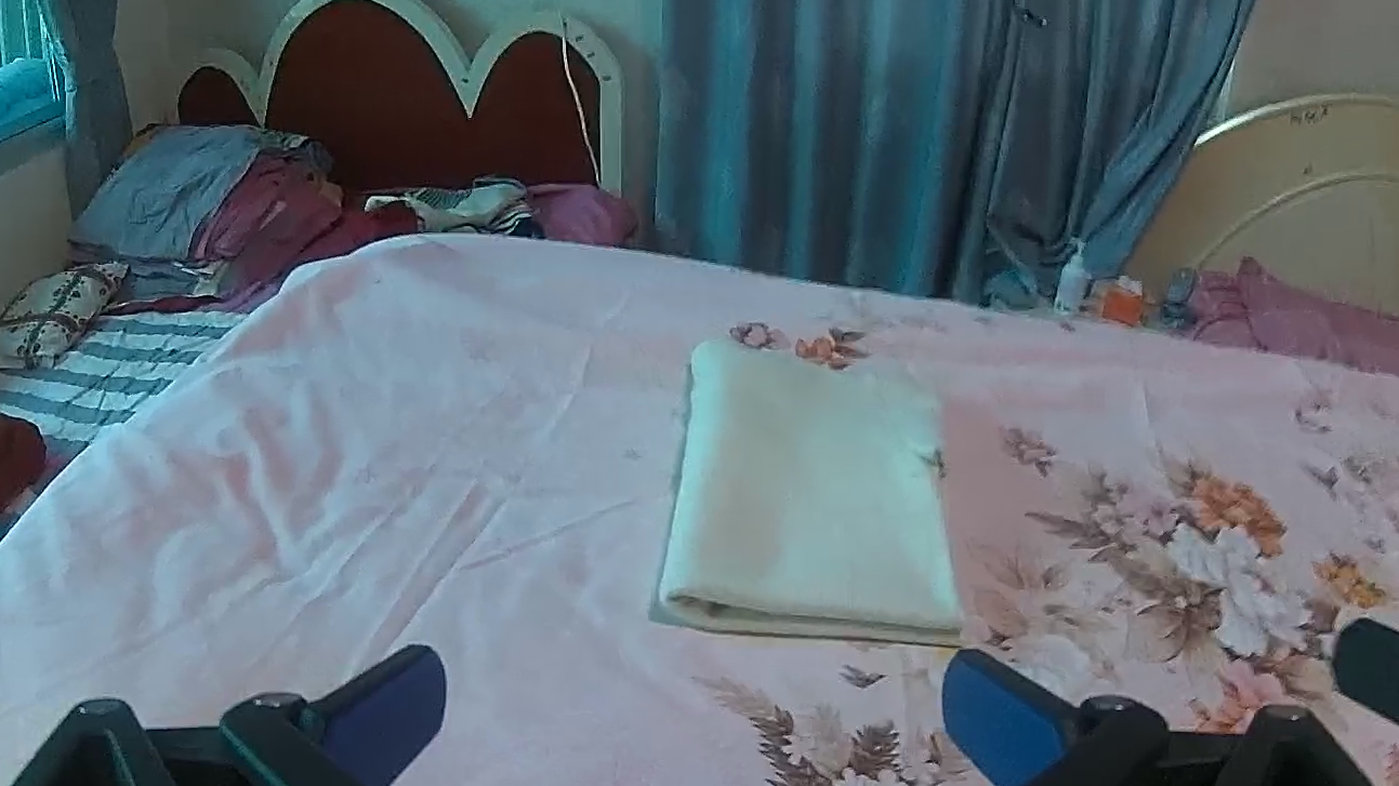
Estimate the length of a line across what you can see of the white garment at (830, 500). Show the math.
Physical span ~ 18.1 cm
Edge pixels: (681, 479), (942, 516)
Apparent span = sqrt((942 - 681)**2 + (516 - 479)**2) = 264 px
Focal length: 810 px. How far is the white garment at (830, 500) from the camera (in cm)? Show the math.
Depth = focal length * physical span / apparent span = 810 * 18.1 / 264 = 55.5 cm
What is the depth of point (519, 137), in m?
1.84
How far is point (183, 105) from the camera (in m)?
1.86
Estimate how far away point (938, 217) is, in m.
1.72
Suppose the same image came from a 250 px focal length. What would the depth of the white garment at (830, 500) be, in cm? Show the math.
Depth = focal length * physical span / apparent span = 250 * 18.1 / 264 = 17.1 cm
